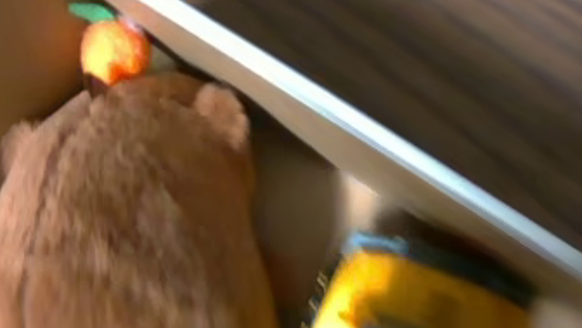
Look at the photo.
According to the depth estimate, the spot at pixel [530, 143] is 0.19 meters from the camera.
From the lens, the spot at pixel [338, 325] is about 0.13 meters away.
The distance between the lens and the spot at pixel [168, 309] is 0.12 meters.
